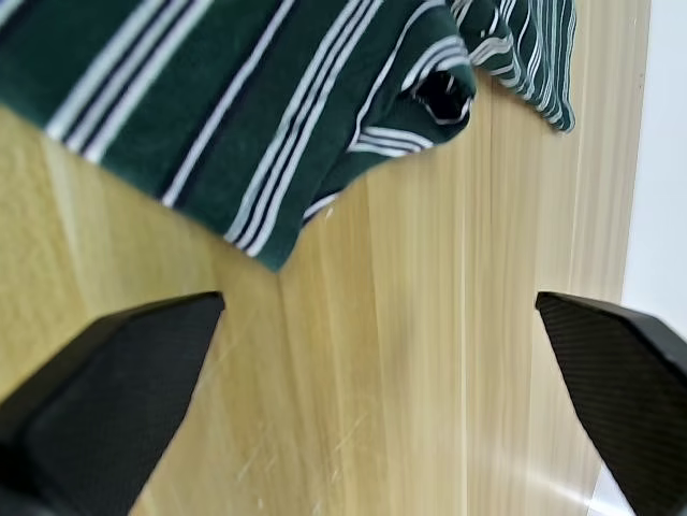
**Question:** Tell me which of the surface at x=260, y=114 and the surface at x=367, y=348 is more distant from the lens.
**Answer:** the surface at x=367, y=348

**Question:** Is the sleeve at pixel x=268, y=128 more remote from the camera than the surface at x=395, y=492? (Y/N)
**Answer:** N

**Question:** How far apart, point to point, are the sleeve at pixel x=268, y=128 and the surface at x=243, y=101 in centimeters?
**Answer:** 1 centimetre

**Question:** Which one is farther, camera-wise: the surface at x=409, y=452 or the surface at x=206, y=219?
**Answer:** the surface at x=409, y=452

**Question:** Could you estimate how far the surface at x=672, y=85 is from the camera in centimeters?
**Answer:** 50 centimetres

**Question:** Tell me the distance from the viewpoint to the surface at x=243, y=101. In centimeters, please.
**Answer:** 9 centimetres

